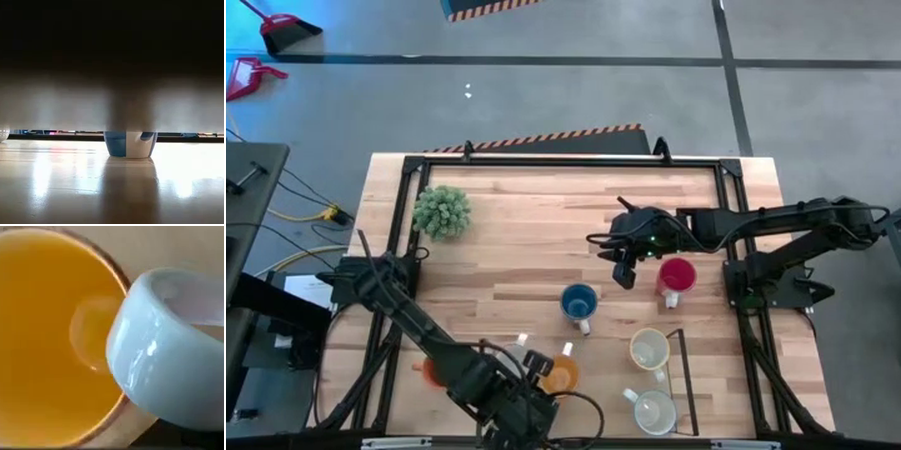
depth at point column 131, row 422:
9.4 inches
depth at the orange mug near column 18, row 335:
7.2 inches
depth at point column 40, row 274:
6.6 inches
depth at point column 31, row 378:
7.0 inches
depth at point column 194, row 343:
2.7 inches
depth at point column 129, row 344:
3.1 inches
